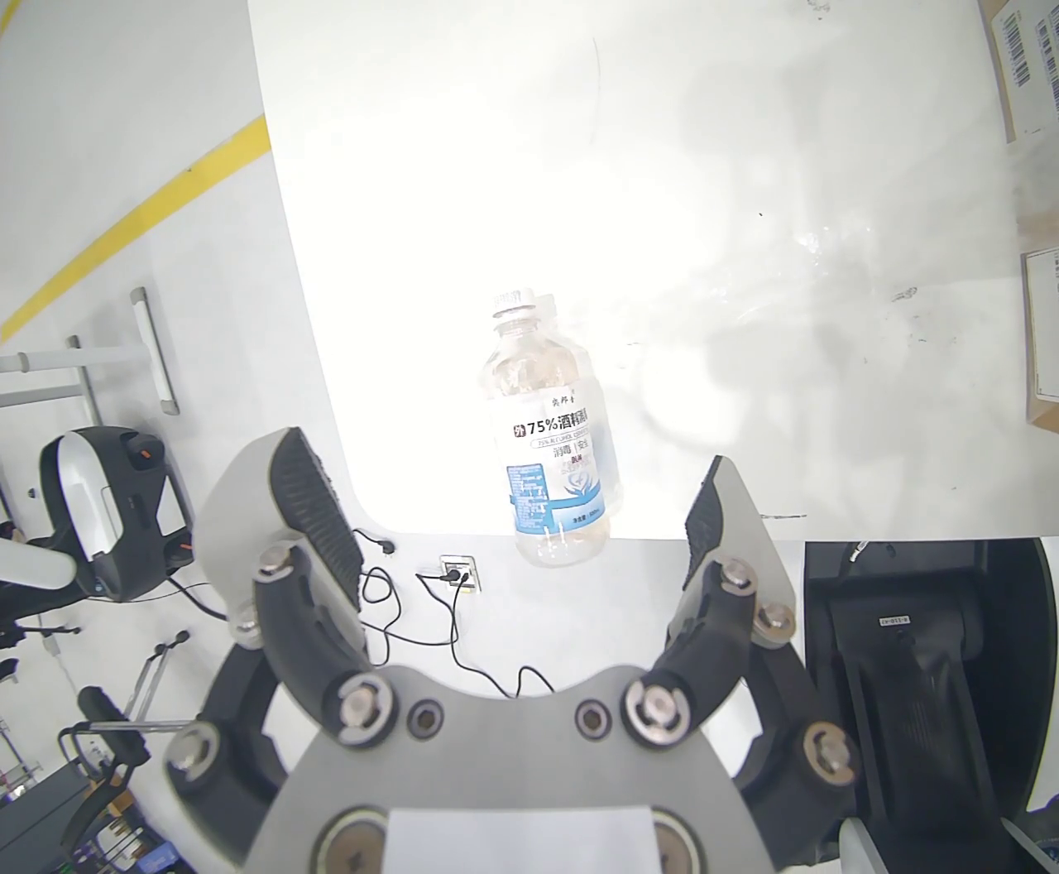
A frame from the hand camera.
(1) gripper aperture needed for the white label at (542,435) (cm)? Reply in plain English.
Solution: 5.7 centimeters wide.
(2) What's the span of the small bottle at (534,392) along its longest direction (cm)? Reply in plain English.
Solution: That's around 19.3 centimeters.
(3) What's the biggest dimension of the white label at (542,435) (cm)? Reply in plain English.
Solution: Probably 9.0 centimeters.
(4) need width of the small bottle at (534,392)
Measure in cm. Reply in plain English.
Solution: I'd put it at 6.1 centimeters.
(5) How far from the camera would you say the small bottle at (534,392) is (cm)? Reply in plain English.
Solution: Looks like 24.5 centimeters.
